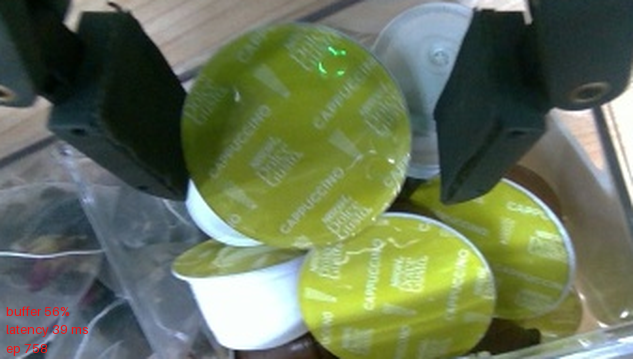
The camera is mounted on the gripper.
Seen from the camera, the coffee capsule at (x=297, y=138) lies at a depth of 3.7in.
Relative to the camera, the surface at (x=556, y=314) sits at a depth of 5.6in.
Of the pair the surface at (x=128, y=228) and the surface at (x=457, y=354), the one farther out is the surface at (x=128, y=228).
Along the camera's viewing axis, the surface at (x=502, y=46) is 2.7in out.
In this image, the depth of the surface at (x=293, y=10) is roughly 6.5in.
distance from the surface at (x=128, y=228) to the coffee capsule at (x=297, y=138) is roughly 3.4in
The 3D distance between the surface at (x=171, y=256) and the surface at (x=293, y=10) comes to 4.2in.
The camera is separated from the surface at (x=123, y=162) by 3.1in.
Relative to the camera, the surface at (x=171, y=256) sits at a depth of 5.9in.
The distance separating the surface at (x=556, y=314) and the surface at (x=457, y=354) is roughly 2.2in.
